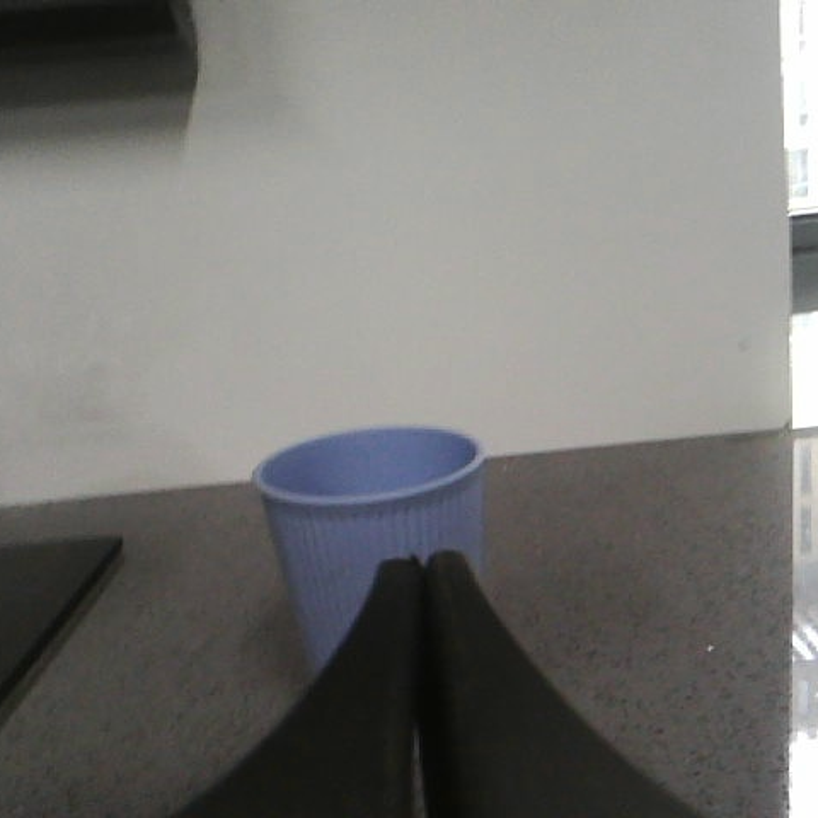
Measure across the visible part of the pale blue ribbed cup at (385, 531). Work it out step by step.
Real span: about 7.2 cm
Opposite edges: (282, 564), (482, 502)
Span in the image = sqrt((482 - 282)^2 + (564 - 502)^2) = 209 px
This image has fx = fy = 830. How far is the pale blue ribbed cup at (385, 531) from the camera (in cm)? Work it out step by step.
Distance = focal length * real span / span in the image = 830 * 7.2 / 209 = 28.6 cm
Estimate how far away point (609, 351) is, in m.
0.61
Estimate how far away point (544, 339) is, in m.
0.61
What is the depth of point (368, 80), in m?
0.56
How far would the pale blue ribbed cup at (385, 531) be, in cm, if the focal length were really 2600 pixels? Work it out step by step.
Distance = focal length * real span / span in the image = 2600 * 7.2 / 209 = 89.6 cm
